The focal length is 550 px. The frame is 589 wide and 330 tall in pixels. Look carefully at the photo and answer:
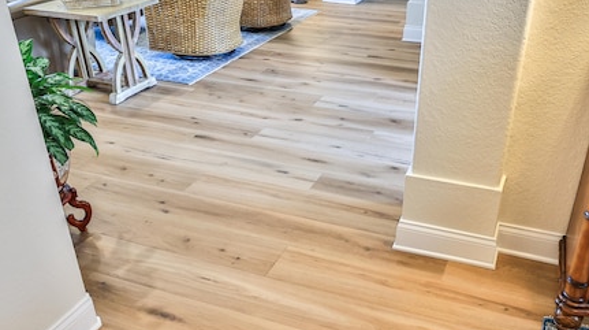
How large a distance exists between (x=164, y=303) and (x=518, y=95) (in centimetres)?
155

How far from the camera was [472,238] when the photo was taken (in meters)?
2.20

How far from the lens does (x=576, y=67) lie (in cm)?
194

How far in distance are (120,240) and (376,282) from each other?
3.77ft

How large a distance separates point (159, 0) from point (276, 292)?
320cm

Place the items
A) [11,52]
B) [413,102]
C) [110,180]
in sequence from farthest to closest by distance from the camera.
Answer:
[413,102] → [110,180] → [11,52]

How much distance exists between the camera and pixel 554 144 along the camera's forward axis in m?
2.08

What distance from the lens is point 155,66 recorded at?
15.6 ft

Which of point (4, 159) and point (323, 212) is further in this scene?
point (323, 212)

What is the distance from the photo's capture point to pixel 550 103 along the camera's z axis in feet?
6.63

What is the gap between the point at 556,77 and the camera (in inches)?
77.7

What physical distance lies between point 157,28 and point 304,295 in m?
3.37

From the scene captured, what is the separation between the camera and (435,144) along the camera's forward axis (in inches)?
83.5

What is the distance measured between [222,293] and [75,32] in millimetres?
2704

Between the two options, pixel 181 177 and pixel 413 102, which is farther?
pixel 413 102

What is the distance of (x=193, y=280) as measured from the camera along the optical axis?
7.27ft

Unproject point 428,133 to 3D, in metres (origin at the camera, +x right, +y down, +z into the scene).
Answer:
(0.52, -0.12, 2.11)

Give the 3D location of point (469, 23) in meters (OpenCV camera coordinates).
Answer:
(0.60, -0.48, 1.89)

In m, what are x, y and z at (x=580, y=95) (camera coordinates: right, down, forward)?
(1.04, -0.25, 1.96)

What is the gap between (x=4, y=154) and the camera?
155 centimetres

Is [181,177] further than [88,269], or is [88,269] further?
[181,177]

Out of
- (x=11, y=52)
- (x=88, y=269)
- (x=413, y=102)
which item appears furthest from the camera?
(x=413, y=102)

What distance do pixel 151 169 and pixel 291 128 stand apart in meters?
0.94
